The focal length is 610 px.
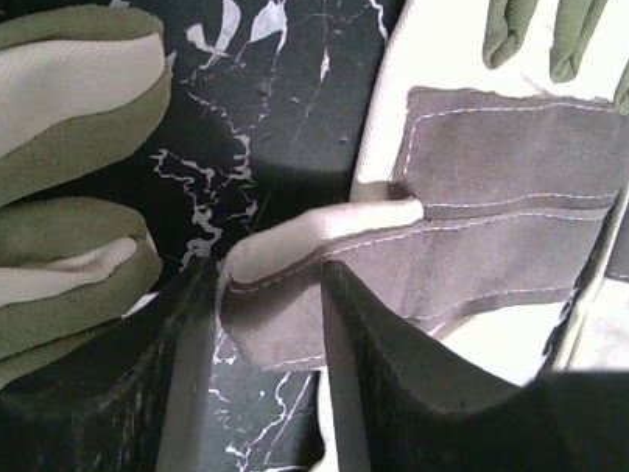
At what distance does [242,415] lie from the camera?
7.38 inches

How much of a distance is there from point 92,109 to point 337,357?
58mm

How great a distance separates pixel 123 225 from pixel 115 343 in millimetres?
33

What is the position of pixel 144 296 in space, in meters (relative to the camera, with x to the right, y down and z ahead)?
(-0.037, 0.013, 0.131)

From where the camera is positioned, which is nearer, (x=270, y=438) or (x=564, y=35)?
(x=564, y=35)

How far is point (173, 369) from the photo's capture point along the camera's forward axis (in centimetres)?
8.1

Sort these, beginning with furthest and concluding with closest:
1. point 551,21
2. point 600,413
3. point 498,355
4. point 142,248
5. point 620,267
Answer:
point 620,267, point 498,355, point 551,21, point 142,248, point 600,413

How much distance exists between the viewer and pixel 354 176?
165 millimetres

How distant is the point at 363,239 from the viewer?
16.1 cm

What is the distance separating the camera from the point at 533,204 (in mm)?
206

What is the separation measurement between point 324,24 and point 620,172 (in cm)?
14.5

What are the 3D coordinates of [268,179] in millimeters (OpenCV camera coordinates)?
(-11, -14, 149)

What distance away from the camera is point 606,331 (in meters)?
0.294

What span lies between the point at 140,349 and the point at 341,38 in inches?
3.49

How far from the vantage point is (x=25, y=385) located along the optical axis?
73 mm

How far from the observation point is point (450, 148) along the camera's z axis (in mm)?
174

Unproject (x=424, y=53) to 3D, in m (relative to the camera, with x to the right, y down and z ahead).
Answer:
(0.027, -0.046, 0.153)

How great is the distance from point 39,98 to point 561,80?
0.494 feet

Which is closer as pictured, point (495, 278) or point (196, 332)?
point (196, 332)

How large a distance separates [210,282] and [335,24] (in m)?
0.065

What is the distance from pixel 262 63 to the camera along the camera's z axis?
13.2cm

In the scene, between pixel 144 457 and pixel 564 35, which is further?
pixel 564 35

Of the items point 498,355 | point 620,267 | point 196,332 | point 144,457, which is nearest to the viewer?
point 144,457
